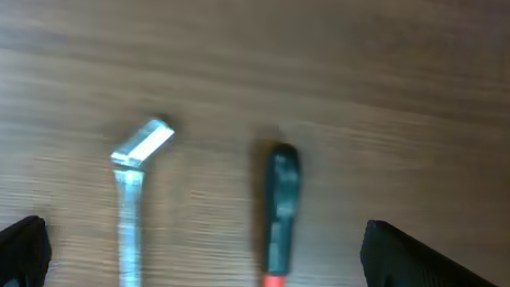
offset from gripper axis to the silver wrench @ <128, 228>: 46 millimetres left / 81 millimetres down
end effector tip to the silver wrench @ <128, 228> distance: 127 millimetres
